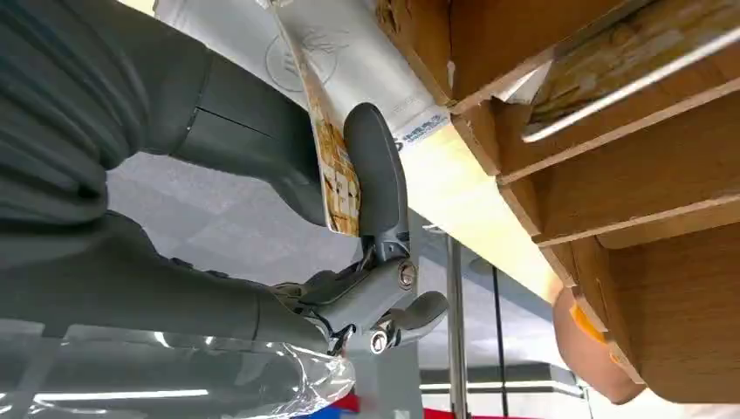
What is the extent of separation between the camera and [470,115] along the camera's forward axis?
0.11 m

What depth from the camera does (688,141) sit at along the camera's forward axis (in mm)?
100

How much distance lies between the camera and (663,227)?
0.506ft

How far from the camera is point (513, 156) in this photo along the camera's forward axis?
11.0 cm

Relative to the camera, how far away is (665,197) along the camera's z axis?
0.10 m

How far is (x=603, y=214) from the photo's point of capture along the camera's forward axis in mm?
108

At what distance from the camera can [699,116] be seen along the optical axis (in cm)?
10.1
